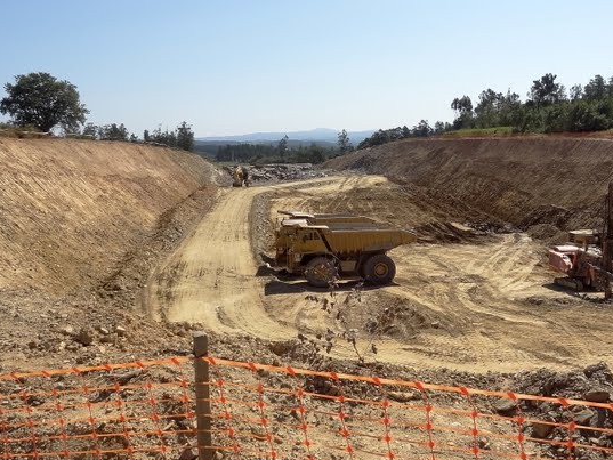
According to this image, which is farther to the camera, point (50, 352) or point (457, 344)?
point (457, 344)

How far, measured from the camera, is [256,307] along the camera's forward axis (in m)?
14.3

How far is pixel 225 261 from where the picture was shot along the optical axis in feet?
63.2

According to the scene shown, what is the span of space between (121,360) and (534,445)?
5770mm

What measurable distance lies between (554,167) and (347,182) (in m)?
17.0

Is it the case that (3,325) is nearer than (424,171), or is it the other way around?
(3,325)

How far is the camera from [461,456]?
6.29 meters

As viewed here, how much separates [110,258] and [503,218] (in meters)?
19.2

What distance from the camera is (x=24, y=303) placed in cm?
1099

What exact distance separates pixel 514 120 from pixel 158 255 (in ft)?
166

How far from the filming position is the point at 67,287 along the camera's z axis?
1488cm

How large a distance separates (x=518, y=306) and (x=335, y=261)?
521 centimetres

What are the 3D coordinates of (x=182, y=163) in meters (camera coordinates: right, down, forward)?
(-9.80, -5.24, 44.64)

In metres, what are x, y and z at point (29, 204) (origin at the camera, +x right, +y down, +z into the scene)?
(-8.70, -0.79, 18.06)

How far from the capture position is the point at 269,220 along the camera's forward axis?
1045 inches

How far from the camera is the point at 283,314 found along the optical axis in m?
13.7

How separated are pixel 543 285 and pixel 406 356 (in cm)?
769

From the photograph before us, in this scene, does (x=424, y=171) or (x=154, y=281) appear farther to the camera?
(x=424, y=171)

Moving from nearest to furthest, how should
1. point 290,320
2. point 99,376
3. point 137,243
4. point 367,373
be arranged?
point 99,376 < point 367,373 < point 290,320 < point 137,243

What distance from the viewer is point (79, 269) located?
1632 centimetres

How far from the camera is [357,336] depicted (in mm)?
12110

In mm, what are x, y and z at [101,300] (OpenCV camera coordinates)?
(-5265, 1825, 14624)

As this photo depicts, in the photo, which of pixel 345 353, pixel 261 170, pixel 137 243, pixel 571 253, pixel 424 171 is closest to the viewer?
pixel 345 353
